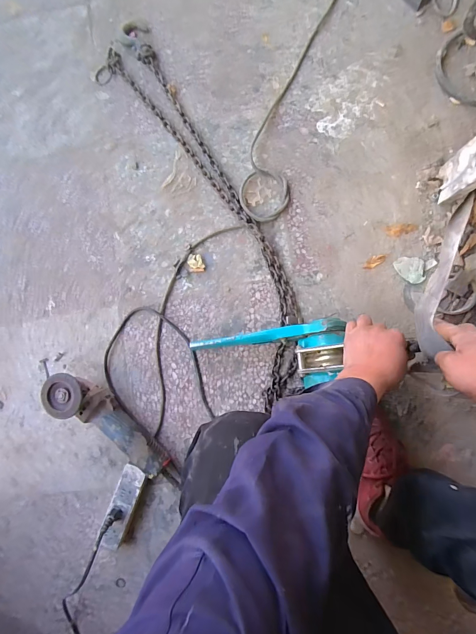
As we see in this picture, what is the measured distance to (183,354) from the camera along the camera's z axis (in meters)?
0.714

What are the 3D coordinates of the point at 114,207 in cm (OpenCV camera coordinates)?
(-29.5, -26.1, 76.3)

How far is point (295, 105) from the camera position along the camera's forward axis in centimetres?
73.7

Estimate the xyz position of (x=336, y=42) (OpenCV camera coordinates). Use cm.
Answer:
(22.8, -63.8, 74.0)

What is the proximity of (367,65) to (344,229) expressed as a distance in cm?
39.0

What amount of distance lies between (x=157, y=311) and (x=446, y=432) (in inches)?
25.58

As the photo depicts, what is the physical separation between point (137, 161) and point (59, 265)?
12.34 inches

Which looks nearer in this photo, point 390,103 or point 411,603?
point 411,603

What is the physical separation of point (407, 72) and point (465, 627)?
1.140m

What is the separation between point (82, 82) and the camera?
796 millimetres

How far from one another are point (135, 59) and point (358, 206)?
0.651m

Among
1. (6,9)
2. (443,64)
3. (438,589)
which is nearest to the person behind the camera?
(438,589)

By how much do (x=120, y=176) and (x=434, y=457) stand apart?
0.925 m

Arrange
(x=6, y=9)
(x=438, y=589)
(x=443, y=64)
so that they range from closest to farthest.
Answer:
(x=438, y=589)
(x=443, y=64)
(x=6, y=9)

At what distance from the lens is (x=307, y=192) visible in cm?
71.3

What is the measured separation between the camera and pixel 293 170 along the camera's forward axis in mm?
723

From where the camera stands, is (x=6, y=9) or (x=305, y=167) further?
(x=6, y=9)

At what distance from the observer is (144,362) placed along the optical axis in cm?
72.1

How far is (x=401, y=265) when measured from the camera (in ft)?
2.202

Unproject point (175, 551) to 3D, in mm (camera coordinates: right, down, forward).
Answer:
(-48, 180, 244)

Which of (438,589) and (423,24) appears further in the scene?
(423,24)

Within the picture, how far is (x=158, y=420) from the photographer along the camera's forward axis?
2.313 ft

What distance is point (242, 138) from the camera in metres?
0.740
